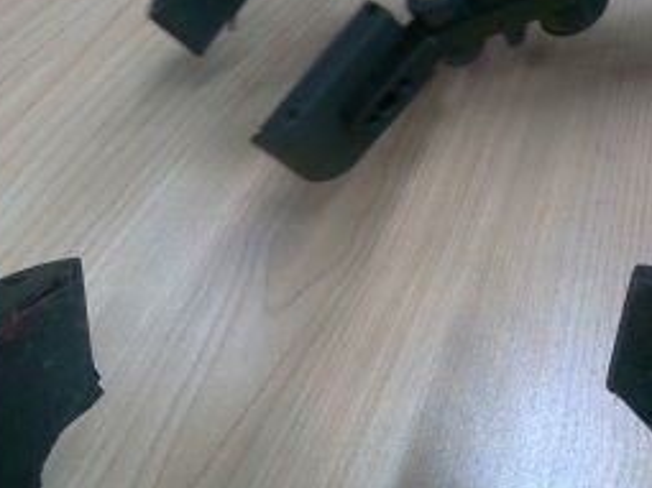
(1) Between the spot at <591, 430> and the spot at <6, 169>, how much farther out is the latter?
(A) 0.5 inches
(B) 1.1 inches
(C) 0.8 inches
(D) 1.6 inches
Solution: D
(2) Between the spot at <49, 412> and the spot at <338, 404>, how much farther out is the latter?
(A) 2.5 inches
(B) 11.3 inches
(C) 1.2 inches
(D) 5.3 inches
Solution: A
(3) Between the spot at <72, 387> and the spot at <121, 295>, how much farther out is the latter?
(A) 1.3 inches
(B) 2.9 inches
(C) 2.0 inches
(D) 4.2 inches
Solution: B
